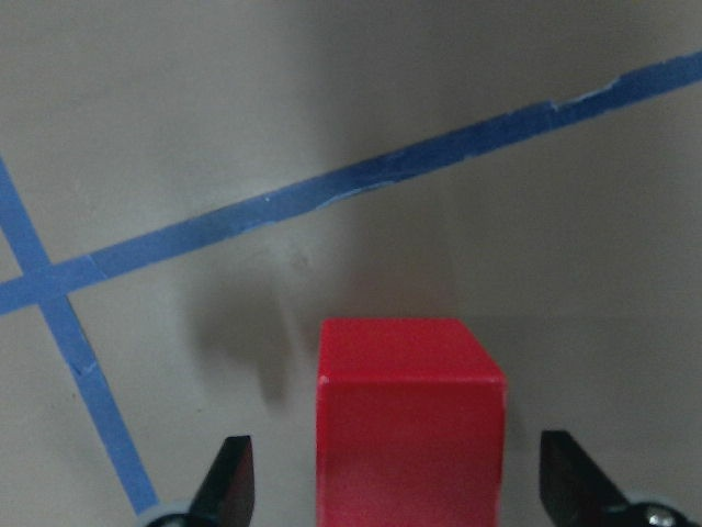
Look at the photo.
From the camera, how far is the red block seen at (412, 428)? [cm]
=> Close to 12.6 cm.
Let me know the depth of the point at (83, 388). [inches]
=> 6.8 in, roughly.
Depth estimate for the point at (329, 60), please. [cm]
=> Close to 15.7 cm.
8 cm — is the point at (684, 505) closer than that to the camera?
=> no
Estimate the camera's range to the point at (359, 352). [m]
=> 0.140 m from the camera.
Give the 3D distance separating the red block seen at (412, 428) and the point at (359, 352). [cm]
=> ~2.5 cm
